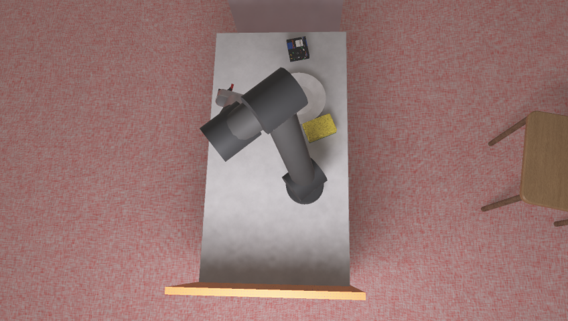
**Question:** Now determine: the spot at pixel (220, 315) or the box at (297, 49), which is farther from the camera?
**Answer:** The spot at pixel (220, 315).

**Question:** Now determine: the sponge at (319, 128) or the spot at pixel (290, 103), which is farther from the camera?
**Answer:** The sponge at (319, 128).

**Question:** Now determine: the spot at pixel (541, 304) or the spot at pixel (214, 201), which is farther from the camera?
**Answer:** The spot at pixel (541, 304).

**Question:** Now determine: the spot at pixel (86, 144) or the spot at pixel (260, 89), which is farther from the camera?
**Answer:** The spot at pixel (86, 144).

**Question:** distance from camera to the spot at pixel (378, 53) (m)?
**Answer:** 2.51 meters.

